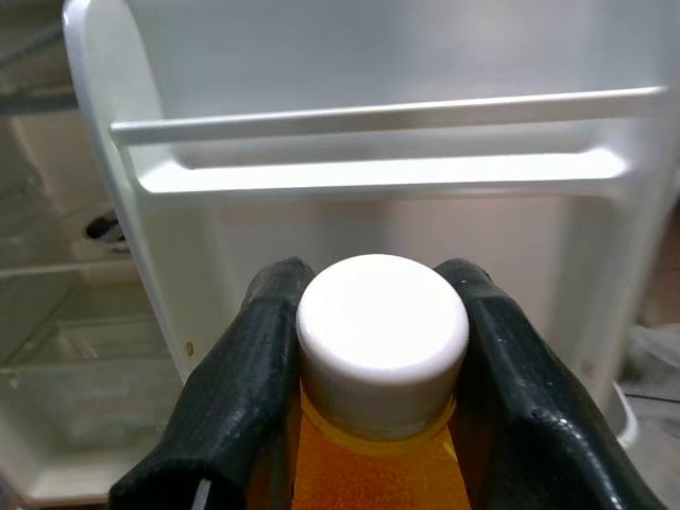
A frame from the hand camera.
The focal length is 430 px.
the spot at pixel (607,174)/the spot at pixel (398,305) closer to camera: The spot at pixel (398,305)
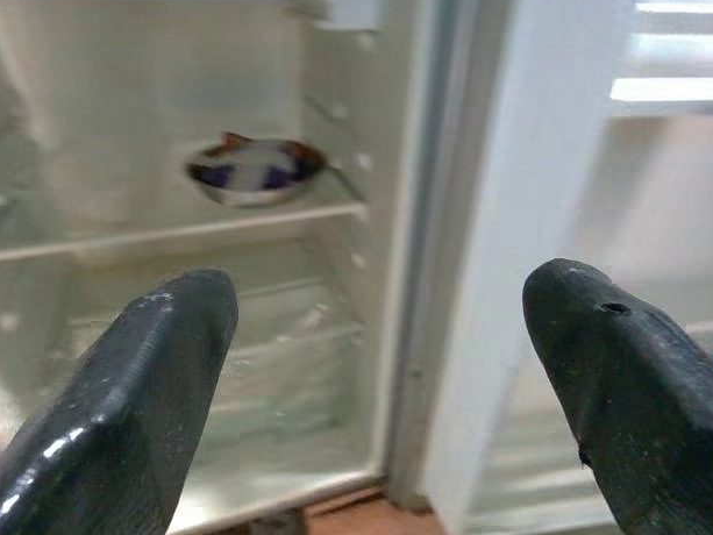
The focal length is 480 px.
the spot at pixel (157,305)/the spot at pixel (414,491) closer to camera: The spot at pixel (157,305)
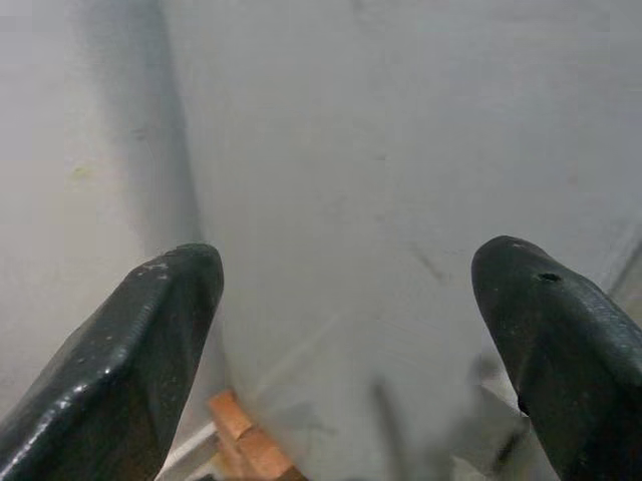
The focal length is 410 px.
the spot at pixel (120,119)/the spot at pixel (136,284) closer to camera: The spot at pixel (136,284)
